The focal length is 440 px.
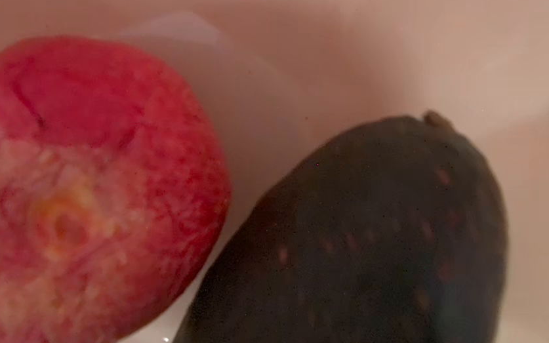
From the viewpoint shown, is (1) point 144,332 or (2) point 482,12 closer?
(2) point 482,12

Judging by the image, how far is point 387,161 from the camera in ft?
0.241

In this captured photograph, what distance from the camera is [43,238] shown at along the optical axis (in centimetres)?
7.2

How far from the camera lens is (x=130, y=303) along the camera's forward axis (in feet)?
0.248

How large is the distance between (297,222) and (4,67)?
0.168 feet

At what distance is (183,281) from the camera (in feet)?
0.263

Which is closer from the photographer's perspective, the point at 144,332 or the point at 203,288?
the point at 203,288

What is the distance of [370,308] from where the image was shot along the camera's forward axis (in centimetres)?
6.6

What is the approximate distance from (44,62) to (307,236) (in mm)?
49

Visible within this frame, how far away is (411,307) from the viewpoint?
65 mm

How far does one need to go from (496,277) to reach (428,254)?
1.6 centimetres

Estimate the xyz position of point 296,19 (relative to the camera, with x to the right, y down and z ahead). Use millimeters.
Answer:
(5, -32, 97)

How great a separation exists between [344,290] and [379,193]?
0.015 meters

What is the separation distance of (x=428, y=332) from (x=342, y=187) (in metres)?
0.024

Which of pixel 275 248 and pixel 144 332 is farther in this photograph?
pixel 144 332

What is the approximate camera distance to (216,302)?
78mm

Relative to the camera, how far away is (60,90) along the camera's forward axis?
2.70 inches

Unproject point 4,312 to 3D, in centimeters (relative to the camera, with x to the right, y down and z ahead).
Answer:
(-4.2, 2.0, 7.3)

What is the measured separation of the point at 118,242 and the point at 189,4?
5.1 centimetres

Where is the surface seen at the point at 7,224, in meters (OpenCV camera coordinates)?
(-0.041, 0.007, 0.071)

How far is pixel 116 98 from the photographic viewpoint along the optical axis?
0.231 ft
